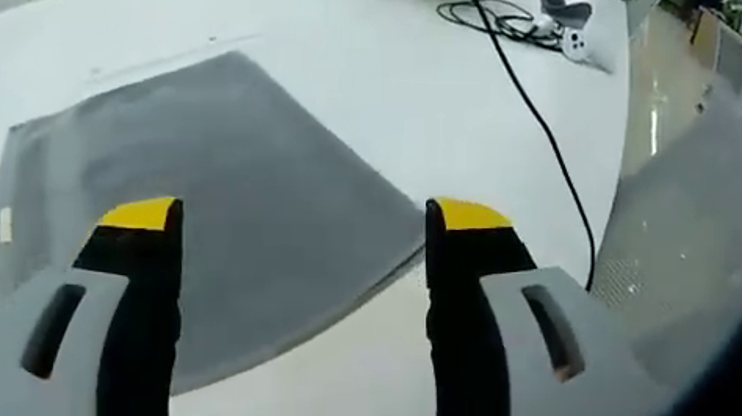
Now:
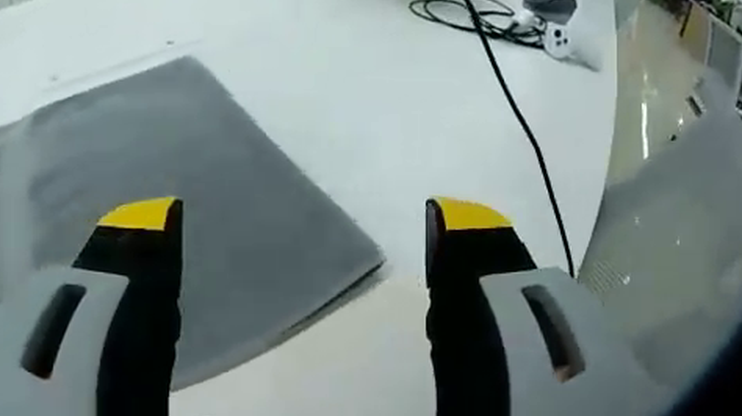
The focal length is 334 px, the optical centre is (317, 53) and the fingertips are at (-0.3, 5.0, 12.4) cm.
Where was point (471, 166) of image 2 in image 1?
[491, 166]
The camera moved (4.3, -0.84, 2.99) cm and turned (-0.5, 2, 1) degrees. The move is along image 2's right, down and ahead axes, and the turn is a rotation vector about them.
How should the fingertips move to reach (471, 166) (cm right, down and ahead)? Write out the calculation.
Match in image 1: (491, 166)
Lens distortion: too large to triangulate
Depth ≈ 29.5 cm
Right of the camera ≈ 15.5 cm
Down from the camera ≈ 11.3 cm
From the fingertips = (right, down, depth) - fingertips = (15.5, 11.3, 29.5) - (-0.3, 5.0, 12.4) = (15.8, 6.3, 17.1) cm
Between the fingers? no
